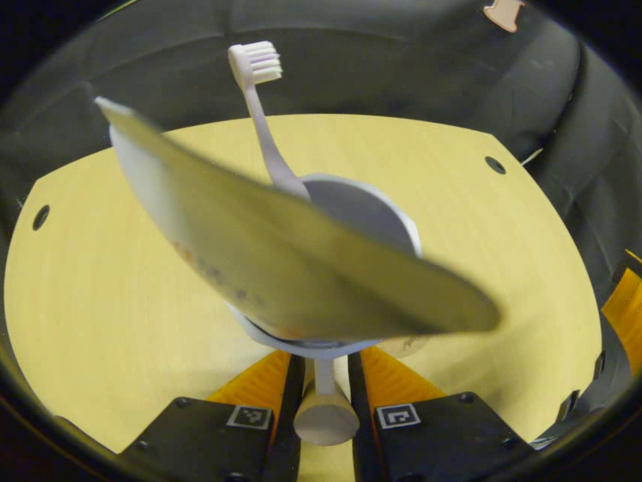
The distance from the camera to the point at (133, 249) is 19.7 centimetres.
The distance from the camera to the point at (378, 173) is 28.1 centimetres.
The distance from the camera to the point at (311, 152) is 28.5 centimetres.
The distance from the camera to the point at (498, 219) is 27.2 centimetres.
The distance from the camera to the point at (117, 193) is 22.4 centimetres.
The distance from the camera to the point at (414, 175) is 28.8 centimetres.
